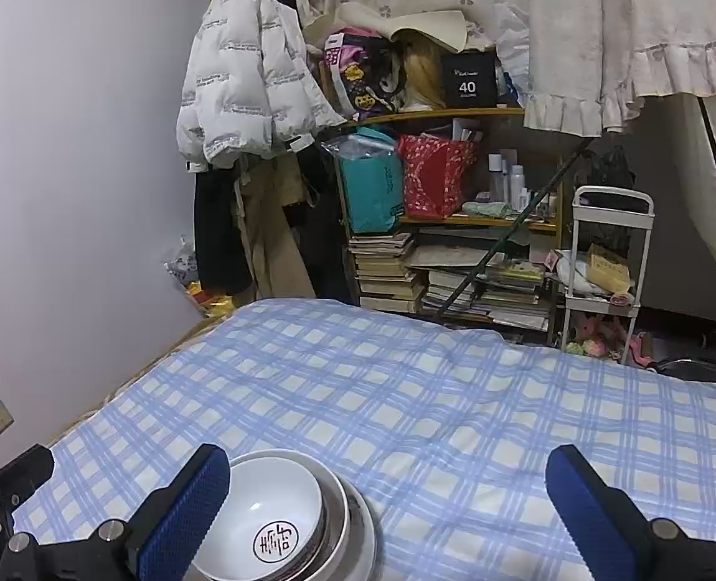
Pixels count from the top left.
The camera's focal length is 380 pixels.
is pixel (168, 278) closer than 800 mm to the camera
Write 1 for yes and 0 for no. 0
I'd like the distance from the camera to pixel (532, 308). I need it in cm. It's roughly 111.1 cm from the lens.
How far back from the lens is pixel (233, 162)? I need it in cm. It's about 105.7 cm away.
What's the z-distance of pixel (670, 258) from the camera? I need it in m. Maybe 1.010 m.
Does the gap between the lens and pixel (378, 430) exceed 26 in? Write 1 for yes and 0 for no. 0
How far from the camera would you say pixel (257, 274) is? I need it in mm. That's 1344 mm.
